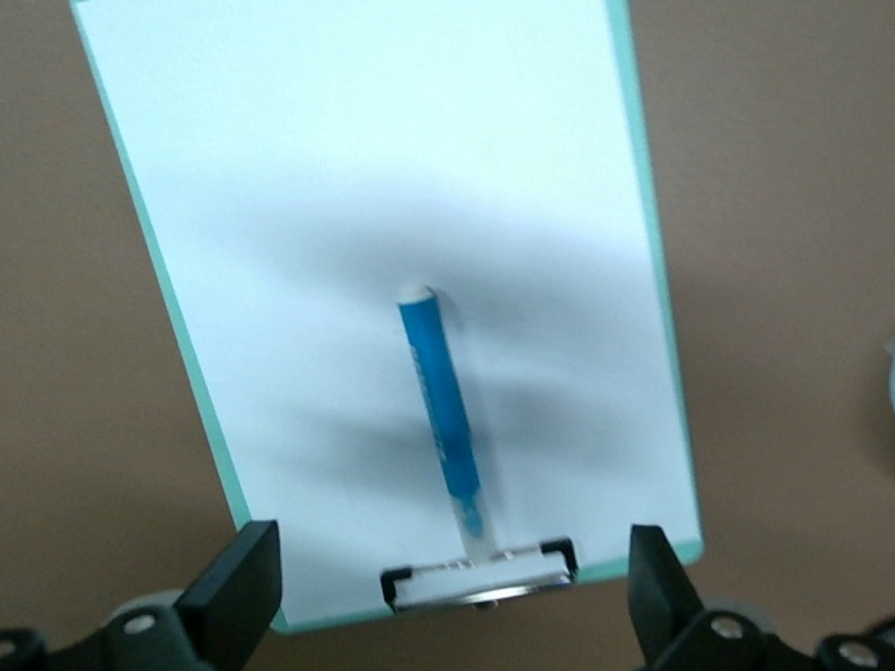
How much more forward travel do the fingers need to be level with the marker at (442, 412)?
11.2 cm
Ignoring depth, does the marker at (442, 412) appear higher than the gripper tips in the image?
yes
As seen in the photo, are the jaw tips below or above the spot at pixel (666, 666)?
above
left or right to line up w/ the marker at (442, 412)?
left
